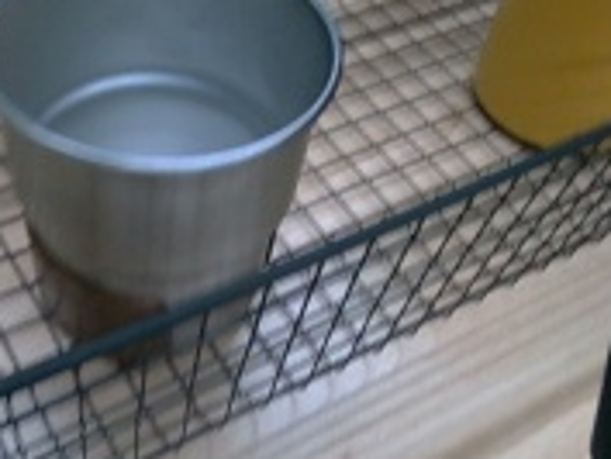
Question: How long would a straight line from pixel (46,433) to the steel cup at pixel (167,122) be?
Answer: 4 inches

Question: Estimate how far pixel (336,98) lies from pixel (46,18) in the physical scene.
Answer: 5 inches

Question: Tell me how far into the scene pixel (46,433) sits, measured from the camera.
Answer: 7 inches

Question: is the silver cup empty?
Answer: yes, it looks empty

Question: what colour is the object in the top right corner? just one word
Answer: yellow

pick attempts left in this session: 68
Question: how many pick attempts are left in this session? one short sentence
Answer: there are 68 pick attempts left.

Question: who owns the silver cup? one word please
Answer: unknown

